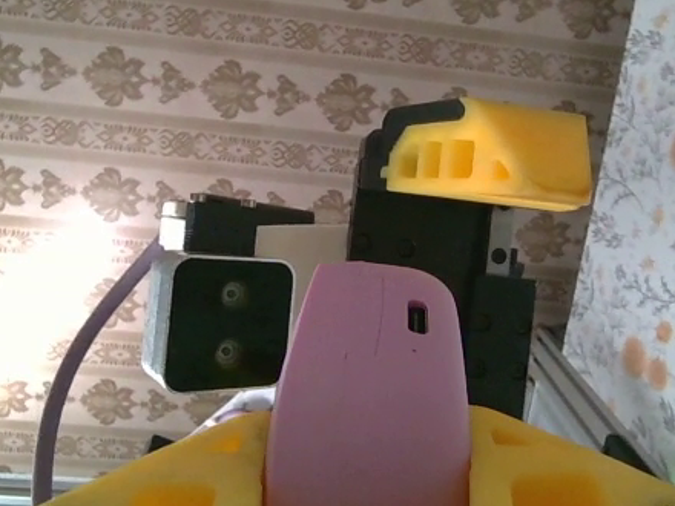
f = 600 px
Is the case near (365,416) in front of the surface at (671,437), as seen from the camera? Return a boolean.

true

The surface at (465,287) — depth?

~207mm

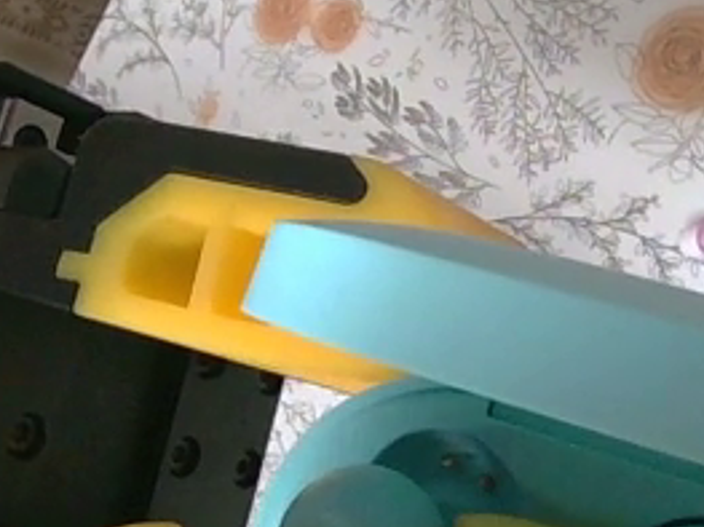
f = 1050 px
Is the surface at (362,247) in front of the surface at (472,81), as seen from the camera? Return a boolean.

true

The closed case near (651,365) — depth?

~62mm

